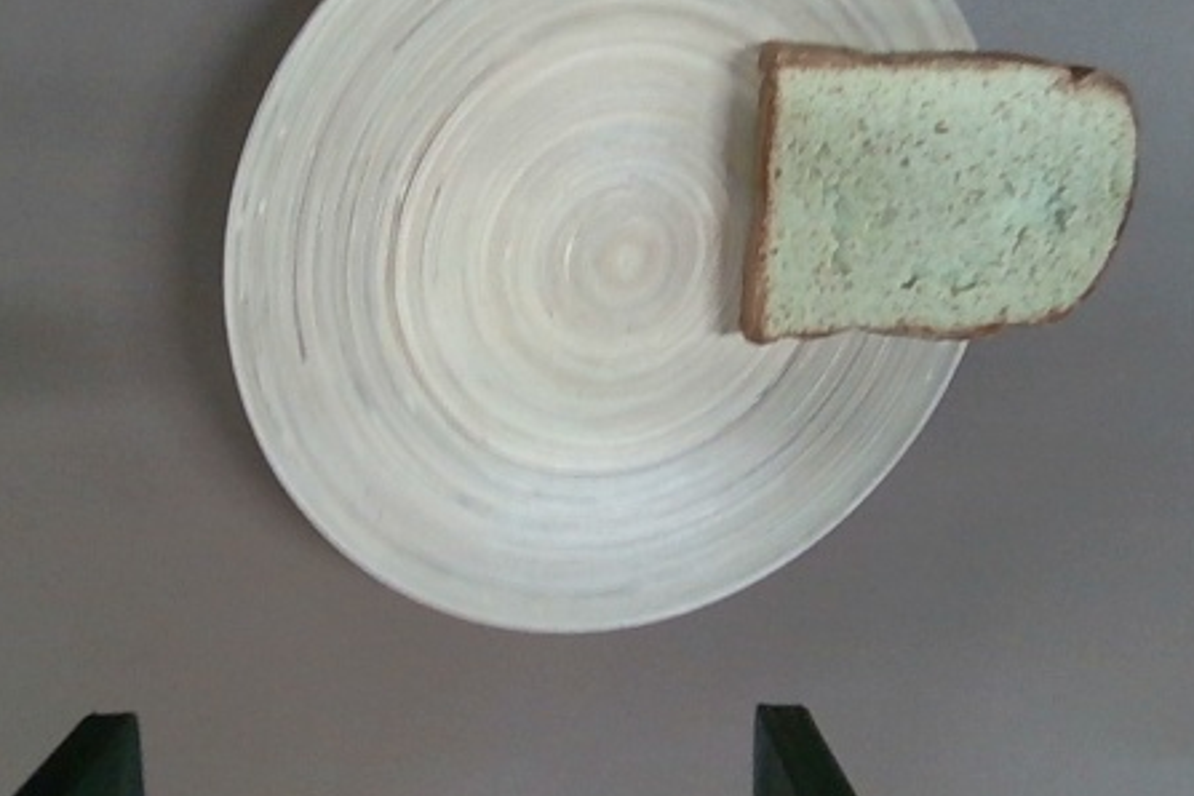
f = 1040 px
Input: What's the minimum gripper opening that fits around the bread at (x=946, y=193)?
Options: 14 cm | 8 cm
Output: 14 cm
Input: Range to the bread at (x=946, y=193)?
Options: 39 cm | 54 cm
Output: 39 cm
